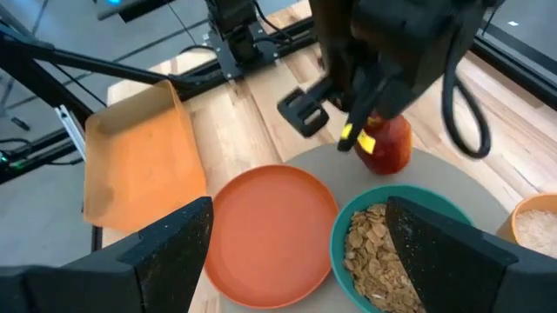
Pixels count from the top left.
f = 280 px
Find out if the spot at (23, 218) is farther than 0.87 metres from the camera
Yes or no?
yes
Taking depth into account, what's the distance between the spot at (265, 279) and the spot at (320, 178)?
approximately 0.166 metres
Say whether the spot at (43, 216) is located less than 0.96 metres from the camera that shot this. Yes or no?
no
